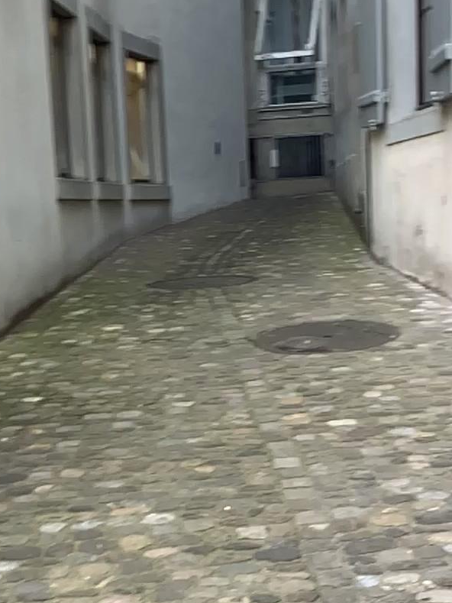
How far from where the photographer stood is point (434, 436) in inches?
167

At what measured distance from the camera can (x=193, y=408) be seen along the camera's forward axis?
15.8 ft

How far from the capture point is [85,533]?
3546 mm

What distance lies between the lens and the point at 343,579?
312 cm

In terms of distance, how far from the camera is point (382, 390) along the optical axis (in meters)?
4.88
